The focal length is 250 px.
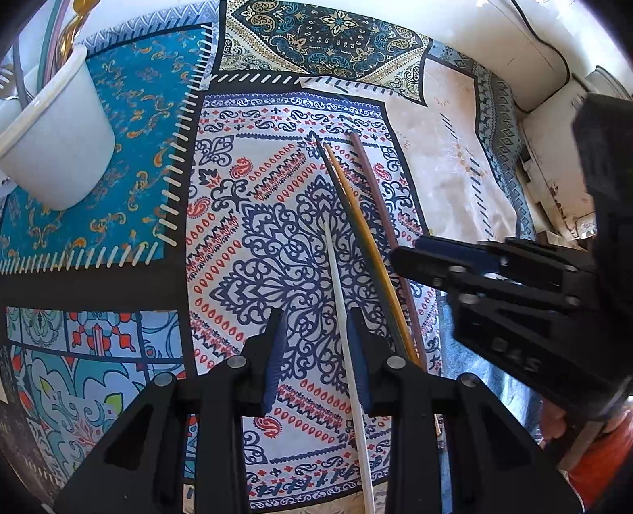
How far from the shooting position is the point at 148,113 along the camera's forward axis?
0.144 meters

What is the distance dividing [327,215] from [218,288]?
8.3 cm

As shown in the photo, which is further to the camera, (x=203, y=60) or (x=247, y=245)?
(x=203, y=60)

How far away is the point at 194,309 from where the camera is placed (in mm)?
127

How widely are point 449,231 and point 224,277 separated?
7.01 inches

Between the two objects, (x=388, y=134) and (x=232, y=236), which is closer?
(x=232, y=236)

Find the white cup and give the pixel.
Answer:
[55, 147]

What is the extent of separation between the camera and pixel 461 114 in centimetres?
25.4

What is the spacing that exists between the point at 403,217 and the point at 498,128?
0.845ft

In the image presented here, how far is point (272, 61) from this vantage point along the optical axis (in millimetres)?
192

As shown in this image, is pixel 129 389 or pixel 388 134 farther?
pixel 388 134

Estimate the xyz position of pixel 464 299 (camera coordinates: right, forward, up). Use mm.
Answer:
(57, 83, -17)

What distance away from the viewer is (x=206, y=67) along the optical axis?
0.170m

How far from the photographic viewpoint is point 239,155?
0.513 feet

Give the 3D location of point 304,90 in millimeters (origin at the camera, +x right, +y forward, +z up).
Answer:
(-11, 185, 149)

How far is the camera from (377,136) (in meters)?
0.197

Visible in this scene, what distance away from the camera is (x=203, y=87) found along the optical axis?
0.531 feet

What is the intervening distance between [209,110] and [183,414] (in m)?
0.199
